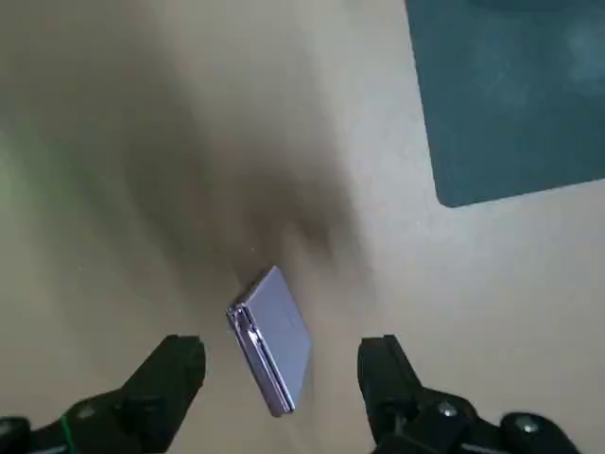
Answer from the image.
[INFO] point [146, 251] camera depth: 29.8 cm
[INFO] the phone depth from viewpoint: 24.8 cm
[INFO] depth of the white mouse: Can't see any white mouse
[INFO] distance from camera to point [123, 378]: 32.4 cm
